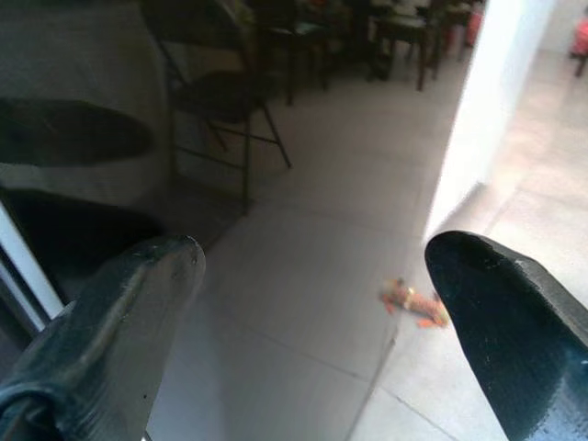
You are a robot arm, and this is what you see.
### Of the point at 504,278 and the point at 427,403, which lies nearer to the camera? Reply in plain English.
The point at 504,278 is closer to the camera.

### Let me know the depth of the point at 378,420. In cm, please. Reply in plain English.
Depth: 80.1 cm.

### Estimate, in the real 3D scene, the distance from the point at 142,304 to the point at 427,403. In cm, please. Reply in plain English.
Around 91.4 cm.

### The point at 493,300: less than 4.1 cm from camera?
No.

